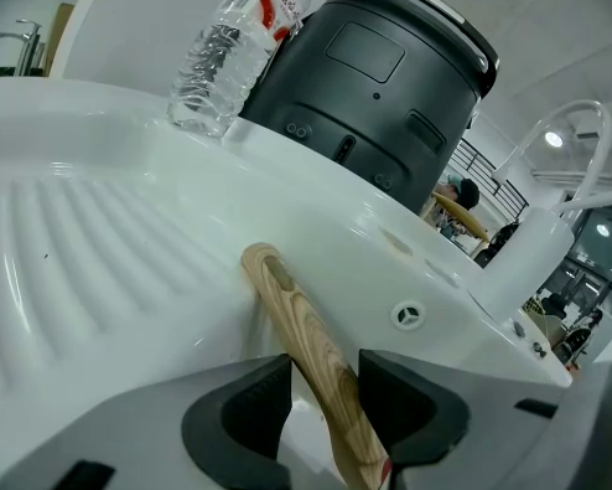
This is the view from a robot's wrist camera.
- point (314, 326) range from camera: 3.8 inches.
- point (332, 424) depth (from camera): 2.9 inches.
- greater camera distance (point (377, 137), point (413, 302)): Point (377, 137).
- lens-to-point (191, 254) distance: 4.2 inches.
- point (245, 261) distance to camera: 4.8 inches.
